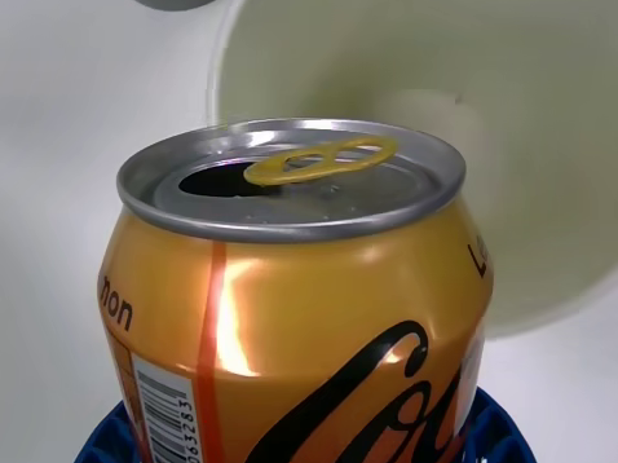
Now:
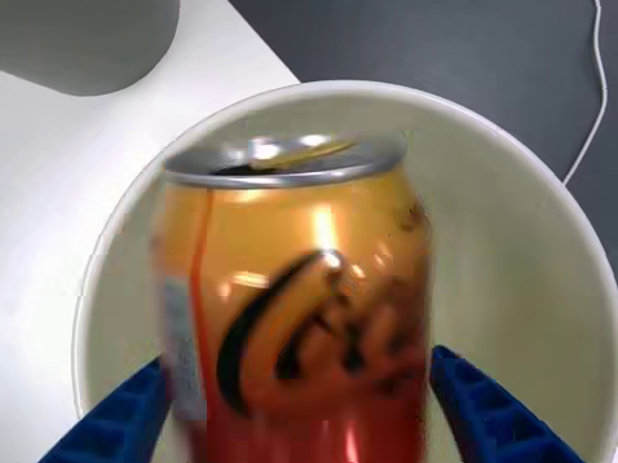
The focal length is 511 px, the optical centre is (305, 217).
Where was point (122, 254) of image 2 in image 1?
[246, 28]
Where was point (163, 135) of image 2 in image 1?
hidden
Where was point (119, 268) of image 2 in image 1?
[243, 43]
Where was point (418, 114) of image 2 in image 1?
out of view
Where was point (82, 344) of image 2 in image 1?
[216, 95]
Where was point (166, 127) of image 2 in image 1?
hidden
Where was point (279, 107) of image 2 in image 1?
out of view
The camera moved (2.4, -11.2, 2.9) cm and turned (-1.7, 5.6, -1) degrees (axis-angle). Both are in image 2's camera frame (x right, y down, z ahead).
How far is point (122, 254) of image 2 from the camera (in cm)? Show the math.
Match in image 1: (246, 28)
Lens distortion: small
Without the rotation = (246, 28) rotated by (1.7, -5.6, 1) degrees = (197, 6)
Parallax in y = 6 - 254 = -248 px
Pixels from centre = 6 - 217 = -211 px
Depth = (focal length * move down - pixels from centre * move ahead) / parallax = (511 * (-11.2) - (-211) * 2.9) / (-248) = (-5723.2 - (-611.9)) / (-248) = -5111.3 / (-248) = 20.6 cm
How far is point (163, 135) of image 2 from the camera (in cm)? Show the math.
Match in image 1: hidden, so can't triangulate
Estimated depth: about 43.9 cm
